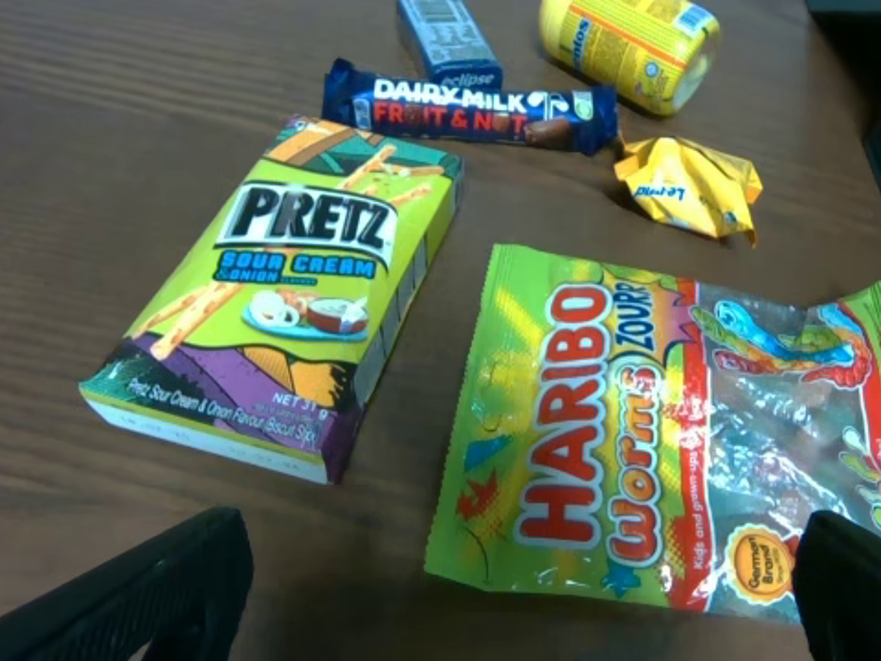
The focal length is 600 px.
The span of the yellow packet at pixel (x=694, y=186) from edge to edge is four centimetres.
For the yellow packet at pixel (x=694, y=186) versus the Glico pretzel-stick box at pixel (x=239, y=375), the deeper object is the yellow packet.
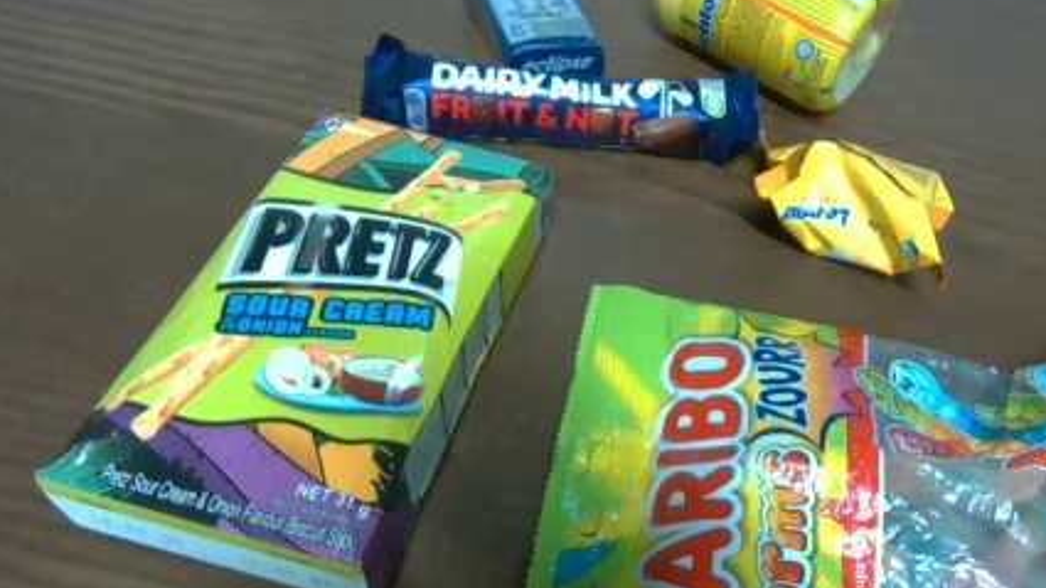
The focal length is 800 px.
For the yellow packet at pixel (x=862, y=205) versus the Glico pretzel-stick box at pixel (x=252, y=456), the deeper object is the yellow packet.
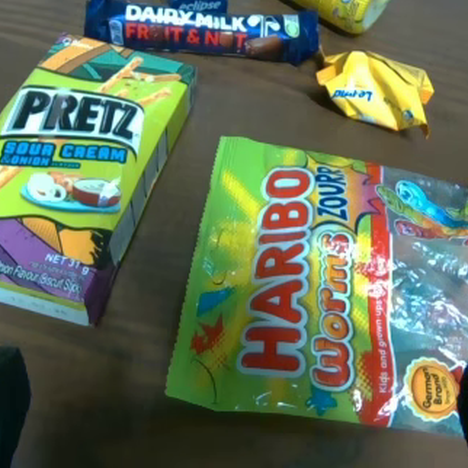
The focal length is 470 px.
For the Glico pretzel-stick box at pixel (x=19, y=237) versus the yellow packet at pixel (x=380, y=90), the deeper object is the yellow packet.
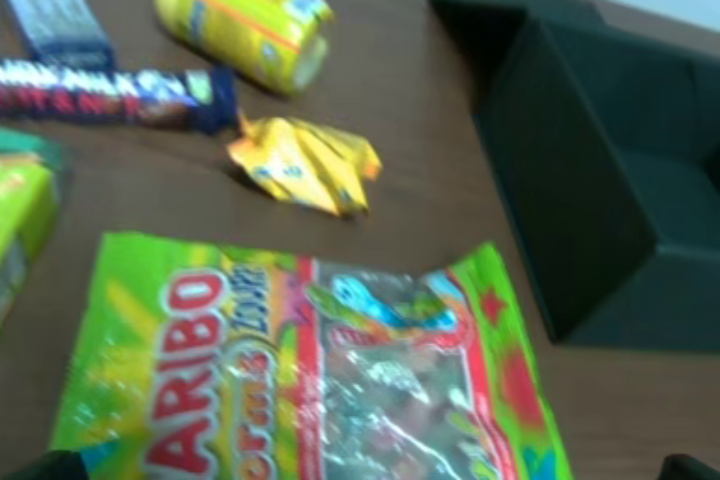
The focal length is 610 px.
For the yellow packet at pixel (x=305, y=159) versus the Haribo bag at pixel (x=305, y=419), the deeper object is the yellow packet.
